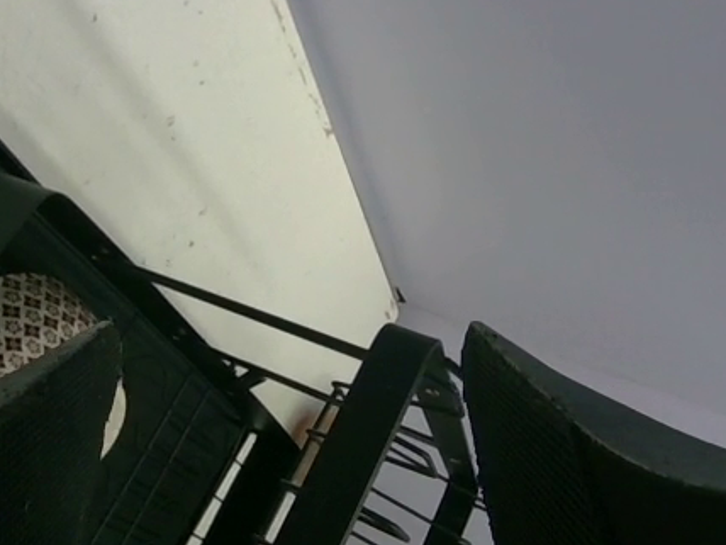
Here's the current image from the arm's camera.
(1) Estimate how far from the lens the spot at pixel x=426, y=252 is. Give it in cm.
Solution: Approximately 89.6 cm
(2) How far back from the spot at pixel x=34, y=404 is the spot at pixel x=195, y=494 along the optical axis, in cm?
Solution: Approximately 49.1 cm
(3) the spot at pixel x=190, y=314 further than 26 cm from cam
Return a boolean.
Solution: True
(4) If I'm looking through this camera, how far away is the spot at pixel x=245, y=207, in cm?
Solution: Approximately 58.8 cm
(5) For the spot at pixel x=211, y=153 and the spot at pixel x=282, y=211, which is farther from the camera?
Solution: The spot at pixel x=282, y=211
